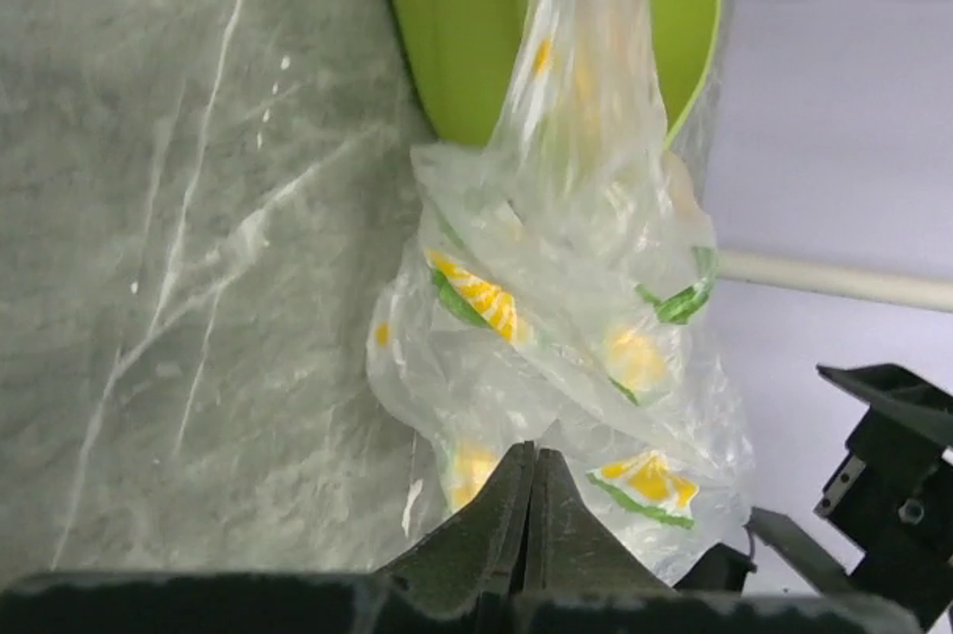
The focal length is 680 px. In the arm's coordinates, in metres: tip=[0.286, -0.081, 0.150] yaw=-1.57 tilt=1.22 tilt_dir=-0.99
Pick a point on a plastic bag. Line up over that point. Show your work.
Plastic bag: pixel (542, 344)
Spot straight below the gripper: (116, 370)
Offset right in the picture ≈ 0.121 m
Offset up in the picture ≈ -0.014 m (as if seen from straight overhead; perspective puts the point's pixel above the landing spot)
Picture right, in the arm's axes = (cos(yaw), sin(yaw)) = (cos(-1.57), sin(-1.57)) = (0.001, -1.000)
Picture up, in the arm's axes = (-sin(yaw), cos(yaw)) = (1.000, 0.001)
Move = offset right · picture right + offset up · picture up = 0.121 · (0.001, -1.000) + (-0.014) · (1.000, 0.001) = (-0.014, -0.121) m
Goal = tip + move = (0.286, -0.081) + (-0.014, -0.121) = (0.272, -0.202) m
Length of the move = √((-0.014)² + (-0.121)²) = 0.122 m
Already lined up (within 0.02 m)? 0.122 ≥ 0.02, so no
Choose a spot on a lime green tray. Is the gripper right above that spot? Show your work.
Lime green tray: pixel (459, 32)
Spot straight below the gripper: (116, 370)
Offset right in the picture ≈ 0.124 m
Offset up in the picture ≈ 0.105 m
Picture right, in the arm's axes = (cos(yaw), sin(yaw)) = (cos(-1.57), sin(-1.57)) = (0.001, -1.000)
Picture up, in the arm's axes = (-sin(yaw), cos(yaw)) = (1.000, 0.001)
Move = offset right · picture right + offset up · picture up = 0.124 · (0.001, -1.000) + 0.105 · (1.000, 0.001) = (0.105, -0.124) m
Goal = tip + move = (0.286, -0.081) + (0.105, -0.124) = (0.391, -0.205) m
Length of the move = √(0.105² + (-0.124)²) = 0.162 m
Lined up (within 0.02 m)? 0.162 ≥ 0.02, so no
